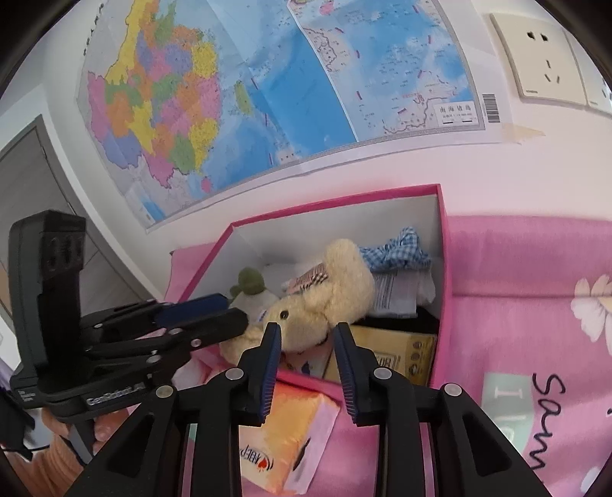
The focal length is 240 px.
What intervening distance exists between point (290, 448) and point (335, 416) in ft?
0.19

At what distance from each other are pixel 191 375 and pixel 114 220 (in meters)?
1.10

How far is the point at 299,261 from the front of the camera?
0.34 m

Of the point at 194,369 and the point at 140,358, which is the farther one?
the point at 194,369

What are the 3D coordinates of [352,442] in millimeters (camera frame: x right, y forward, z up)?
(37, 153, -142)

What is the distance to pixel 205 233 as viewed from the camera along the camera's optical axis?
1.591 ft

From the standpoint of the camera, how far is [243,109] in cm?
22.9

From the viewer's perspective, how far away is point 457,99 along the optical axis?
132 millimetres

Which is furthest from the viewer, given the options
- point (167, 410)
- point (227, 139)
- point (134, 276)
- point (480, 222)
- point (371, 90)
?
point (134, 276)

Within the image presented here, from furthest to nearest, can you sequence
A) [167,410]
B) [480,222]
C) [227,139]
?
[227,139]
[480,222]
[167,410]

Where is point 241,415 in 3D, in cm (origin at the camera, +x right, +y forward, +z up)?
(-2.1, 6.1, -4.5)

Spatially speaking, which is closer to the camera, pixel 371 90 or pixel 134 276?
pixel 371 90

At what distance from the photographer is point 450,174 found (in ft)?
0.62

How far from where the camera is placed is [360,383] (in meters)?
0.07

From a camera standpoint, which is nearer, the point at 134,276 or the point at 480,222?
the point at 480,222

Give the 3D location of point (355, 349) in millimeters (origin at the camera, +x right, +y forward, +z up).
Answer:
(20, 93, -33)

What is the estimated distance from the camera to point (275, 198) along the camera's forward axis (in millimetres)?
323

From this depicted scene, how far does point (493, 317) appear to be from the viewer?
16.5cm

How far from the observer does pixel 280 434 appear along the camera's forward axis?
0.443 feet

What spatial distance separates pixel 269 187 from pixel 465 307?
0.923 feet

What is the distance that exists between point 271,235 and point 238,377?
26.0 centimetres

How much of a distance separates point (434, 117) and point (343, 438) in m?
0.29

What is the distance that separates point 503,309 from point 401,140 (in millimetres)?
190
